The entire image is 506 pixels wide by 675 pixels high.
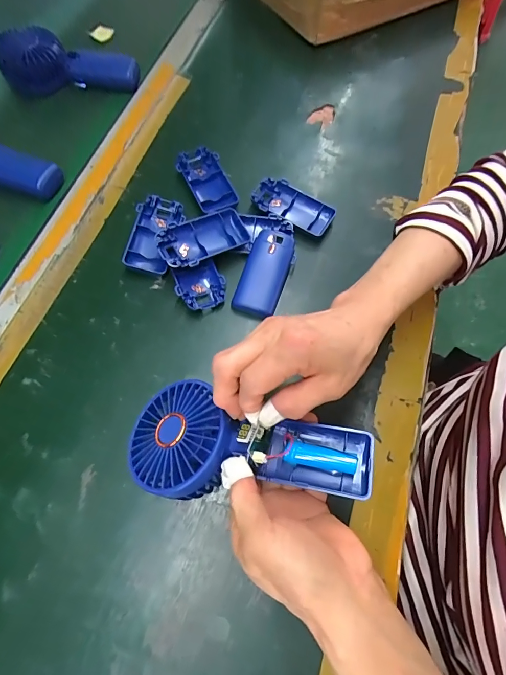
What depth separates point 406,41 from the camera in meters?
0.684

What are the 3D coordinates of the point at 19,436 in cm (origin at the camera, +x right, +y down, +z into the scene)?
(-20.4, 8.7, 31.7)

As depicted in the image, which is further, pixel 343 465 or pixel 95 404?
pixel 95 404

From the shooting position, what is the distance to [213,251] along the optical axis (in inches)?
14.97

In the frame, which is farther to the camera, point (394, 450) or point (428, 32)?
point (428, 32)

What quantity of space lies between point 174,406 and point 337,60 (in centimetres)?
58.1

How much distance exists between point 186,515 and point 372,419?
0.597 ft

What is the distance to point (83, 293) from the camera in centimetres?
37.6

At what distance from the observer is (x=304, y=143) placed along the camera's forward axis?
466 mm

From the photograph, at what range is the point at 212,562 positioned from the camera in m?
0.287

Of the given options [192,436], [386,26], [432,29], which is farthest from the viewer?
[432,29]

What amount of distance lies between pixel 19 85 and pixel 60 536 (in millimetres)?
597

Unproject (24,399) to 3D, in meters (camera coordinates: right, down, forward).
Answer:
(-0.208, 0.056, 0.330)

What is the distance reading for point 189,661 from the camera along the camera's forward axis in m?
0.261

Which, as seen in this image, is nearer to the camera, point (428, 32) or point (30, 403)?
point (30, 403)

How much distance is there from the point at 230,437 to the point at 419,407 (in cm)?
18.7

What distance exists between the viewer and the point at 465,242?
27.7 cm

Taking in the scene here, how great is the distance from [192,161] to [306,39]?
13.19 inches

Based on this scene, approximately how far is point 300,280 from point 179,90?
349 mm

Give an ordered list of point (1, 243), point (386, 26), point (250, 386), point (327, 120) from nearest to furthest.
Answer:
point (250, 386) < point (1, 243) < point (327, 120) < point (386, 26)

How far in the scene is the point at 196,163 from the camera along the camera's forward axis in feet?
1.451

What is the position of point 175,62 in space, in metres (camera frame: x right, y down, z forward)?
(-0.142, -0.502, 0.661)

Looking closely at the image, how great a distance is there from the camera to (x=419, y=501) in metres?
0.336
